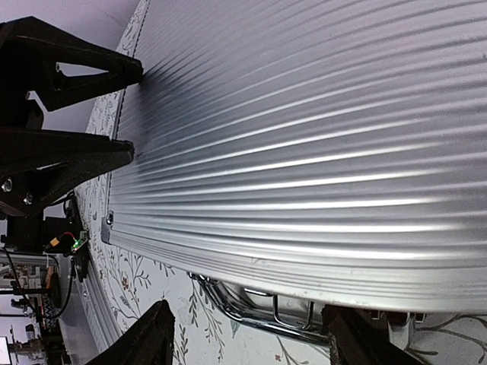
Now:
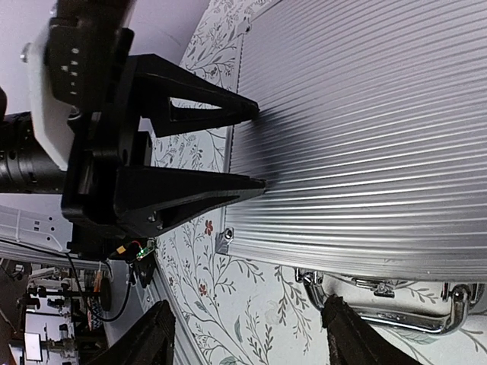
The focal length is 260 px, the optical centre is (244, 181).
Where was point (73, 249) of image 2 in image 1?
[7, 242]
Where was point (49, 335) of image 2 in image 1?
[15, 337]
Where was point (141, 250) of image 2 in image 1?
[75, 242]
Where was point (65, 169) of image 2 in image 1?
out of view
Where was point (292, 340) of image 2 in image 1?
[206, 344]
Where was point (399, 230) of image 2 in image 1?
[270, 210]
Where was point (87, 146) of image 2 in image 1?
out of view
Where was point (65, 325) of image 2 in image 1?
[31, 326]
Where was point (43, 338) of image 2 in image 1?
[10, 341]
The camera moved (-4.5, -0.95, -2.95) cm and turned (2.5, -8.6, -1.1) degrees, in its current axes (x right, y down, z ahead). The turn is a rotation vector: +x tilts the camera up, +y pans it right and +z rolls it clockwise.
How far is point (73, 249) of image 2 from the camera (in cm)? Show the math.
Same point in image 1: (7, 242)
Lens distortion: too large to triangulate
Depth by eye: about 36.9 cm
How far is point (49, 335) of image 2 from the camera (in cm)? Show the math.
Same point in image 1: (15, 337)
Lens distortion: too large to triangulate
Depth by eye: about 218.7 cm
